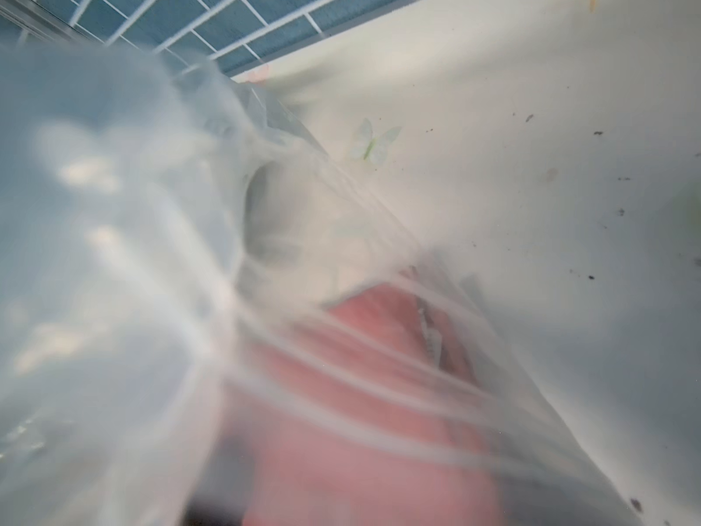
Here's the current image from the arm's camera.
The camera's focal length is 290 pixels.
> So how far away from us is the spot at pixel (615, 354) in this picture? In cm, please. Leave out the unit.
11.4
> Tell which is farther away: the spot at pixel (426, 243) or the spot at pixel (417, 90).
spot at pixel (417, 90)
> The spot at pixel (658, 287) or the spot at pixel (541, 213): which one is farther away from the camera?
spot at pixel (541, 213)
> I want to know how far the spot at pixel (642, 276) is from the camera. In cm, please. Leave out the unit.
11.5
